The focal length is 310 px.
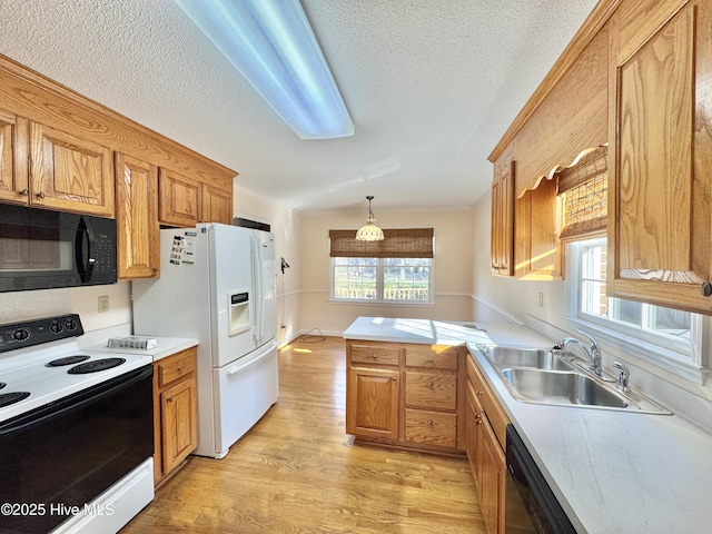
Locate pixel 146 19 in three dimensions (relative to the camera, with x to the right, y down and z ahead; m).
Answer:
(-0.73, -0.86, 1.07)

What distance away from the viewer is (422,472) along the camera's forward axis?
6.79 feet

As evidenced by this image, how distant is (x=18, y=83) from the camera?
138 cm

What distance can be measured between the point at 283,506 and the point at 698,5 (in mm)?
2542

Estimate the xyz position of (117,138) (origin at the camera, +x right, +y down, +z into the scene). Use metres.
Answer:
(-1.43, -0.77, 1.84)

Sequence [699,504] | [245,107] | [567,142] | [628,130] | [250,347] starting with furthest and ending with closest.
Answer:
[250,347] → [245,107] → [567,142] → [628,130] → [699,504]

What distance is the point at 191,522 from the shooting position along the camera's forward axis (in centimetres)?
167

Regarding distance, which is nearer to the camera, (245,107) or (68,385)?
(68,385)

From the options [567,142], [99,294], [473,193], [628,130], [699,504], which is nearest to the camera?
[699,504]

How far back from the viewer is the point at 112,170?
6.04 ft

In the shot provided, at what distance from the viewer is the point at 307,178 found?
3.21m

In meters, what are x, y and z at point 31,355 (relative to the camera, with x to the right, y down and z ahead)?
(-1.75, 0.48, 1.66)

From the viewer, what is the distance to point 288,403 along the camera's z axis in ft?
9.93

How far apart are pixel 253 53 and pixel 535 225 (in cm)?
181

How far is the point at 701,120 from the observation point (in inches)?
26.9

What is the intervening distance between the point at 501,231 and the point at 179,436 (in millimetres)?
2646

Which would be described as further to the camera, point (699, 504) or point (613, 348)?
point (613, 348)

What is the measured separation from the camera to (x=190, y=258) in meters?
2.15

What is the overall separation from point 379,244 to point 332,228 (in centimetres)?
91

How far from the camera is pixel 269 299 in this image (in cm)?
276

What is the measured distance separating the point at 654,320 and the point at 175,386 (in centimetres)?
262

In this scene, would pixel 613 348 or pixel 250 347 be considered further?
pixel 250 347

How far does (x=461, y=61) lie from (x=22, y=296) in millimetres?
2503
